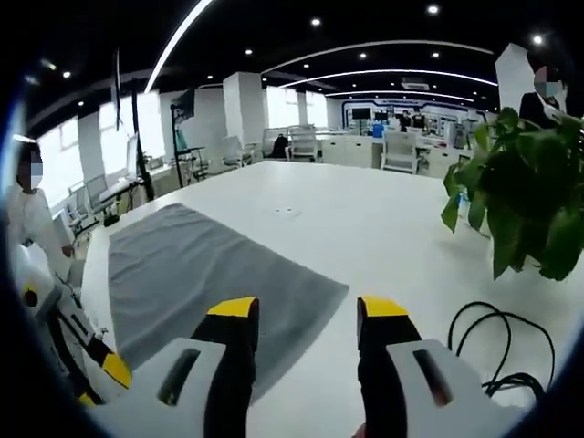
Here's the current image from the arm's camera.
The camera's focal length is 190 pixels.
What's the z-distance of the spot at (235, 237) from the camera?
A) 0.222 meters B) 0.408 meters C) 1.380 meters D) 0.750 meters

B) 0.408 meters

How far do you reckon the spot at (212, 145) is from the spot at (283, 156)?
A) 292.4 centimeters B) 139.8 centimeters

A) 292.4 centimeters

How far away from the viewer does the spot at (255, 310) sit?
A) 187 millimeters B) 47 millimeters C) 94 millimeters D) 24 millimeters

C) 94 millimeters

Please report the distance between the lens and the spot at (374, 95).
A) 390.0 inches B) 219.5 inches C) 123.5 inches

B) 219.5 inches

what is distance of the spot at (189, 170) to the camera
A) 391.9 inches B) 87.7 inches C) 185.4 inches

B) 87.7 inches

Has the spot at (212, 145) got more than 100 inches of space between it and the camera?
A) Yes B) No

A) Yes

